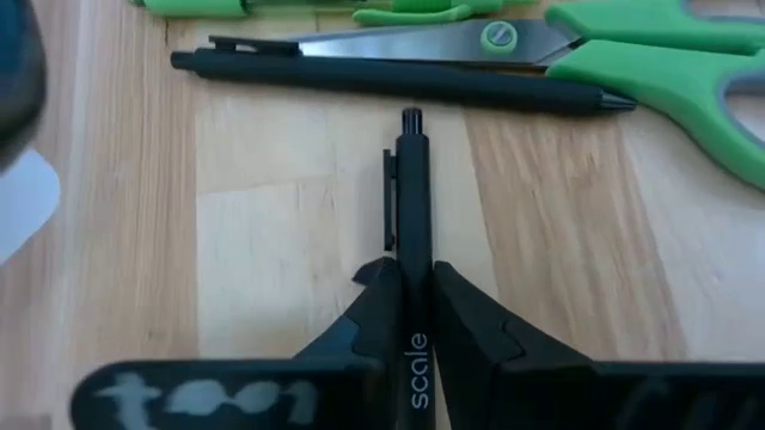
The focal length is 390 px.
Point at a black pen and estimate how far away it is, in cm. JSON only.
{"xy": [258, 61], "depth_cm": 9.2}
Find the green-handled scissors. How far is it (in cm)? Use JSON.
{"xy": [675, 59], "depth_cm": 8.9}
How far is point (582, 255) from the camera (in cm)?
8.4
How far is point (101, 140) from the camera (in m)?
0.093
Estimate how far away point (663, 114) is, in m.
0.089
